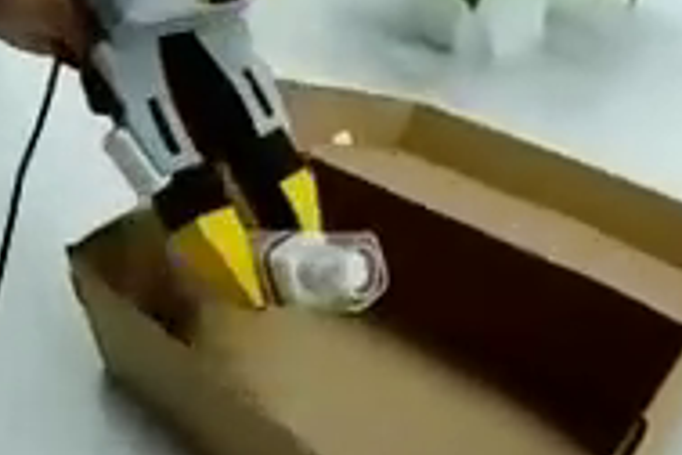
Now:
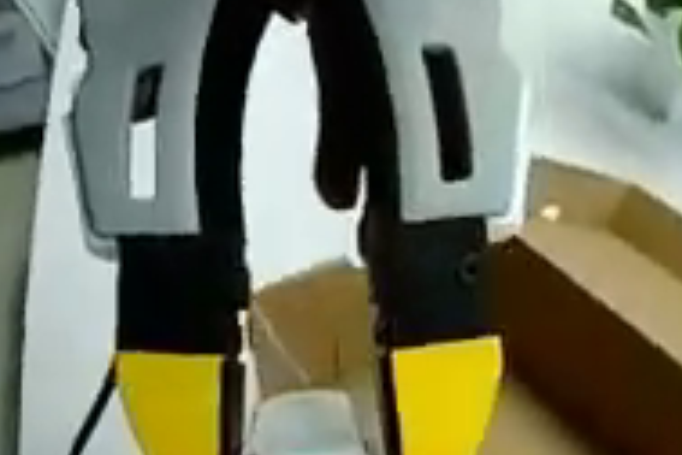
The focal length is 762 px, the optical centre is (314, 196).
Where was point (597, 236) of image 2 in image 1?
[394, 155]
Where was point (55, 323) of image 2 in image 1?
out of view
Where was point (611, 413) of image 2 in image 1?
[433, 299]
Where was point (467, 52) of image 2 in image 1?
moved
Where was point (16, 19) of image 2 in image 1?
out of view
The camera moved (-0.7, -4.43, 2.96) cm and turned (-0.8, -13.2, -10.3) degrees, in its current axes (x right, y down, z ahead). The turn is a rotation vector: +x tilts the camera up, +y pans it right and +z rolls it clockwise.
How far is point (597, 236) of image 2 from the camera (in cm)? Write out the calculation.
Same point in image 1: (394, 155)
Lens distortion: too large to triangulate
Depth by eye ≈ 50.8 cm
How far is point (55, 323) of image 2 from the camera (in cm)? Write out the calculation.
Same point in image 1: out of view, so can't triangulate
Depth by eye ≈ 52.1 cm
